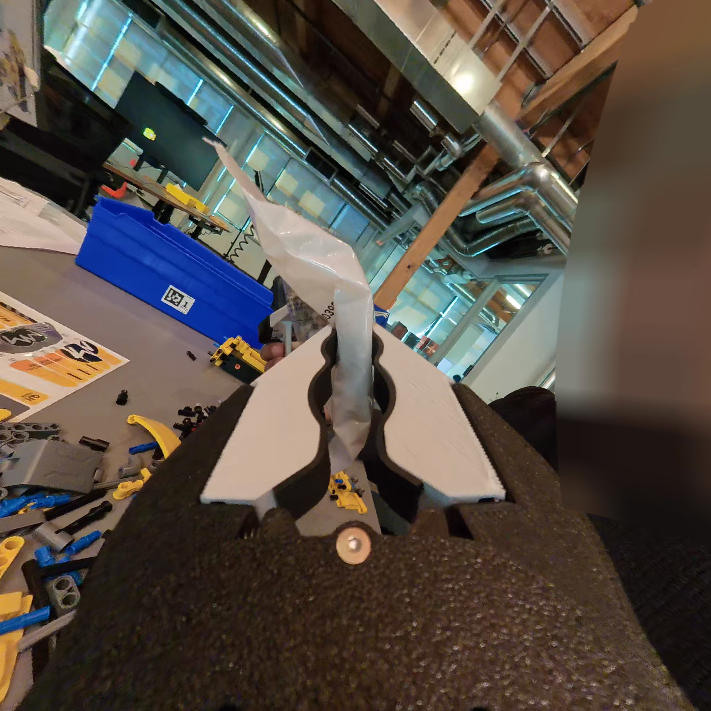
Prompt: Not the pixel distance, the real one: how far is the spot at (421, 126) from the spot at (153, 136), in centimeters? Roughly is fine. Say it as you would aloud.
Response: Four hundred forty-two centimetres

Prompt: Not the pixel distance, the real one: how far is the spot at (49, 24) from the spot at (1, 414), in centimeters? Roughly is fine. Say it as you would aloud.
Response: Eight hundred seventeen centimetres

Prompt: Not the pixel distance, the real one: how far is the spot at (103, 131) from the spot at (598, 43), in centimeters? Roughly is fine. Say it as you would aloud.
Response: Three hundred eleven centimetres

Prompt: What's the depth to the spot at (421, 126), in centimeters? Roughly is fine. Say it as you would aloud.
Response: Three hundred sixty-six centimetres

Prompt: From this vantage point, how far off is the spot at (153, 136), in centimeters? Roughly is fine. Say it as you would aloud.
Response: Four hundred ninety-three centimetres

Prompt: Depth of the spot at (103, 131) from the viewer, in centimeters? Roughly is fine. Say it as you would aloud.
Response: One hundred fifty-eight centimetres

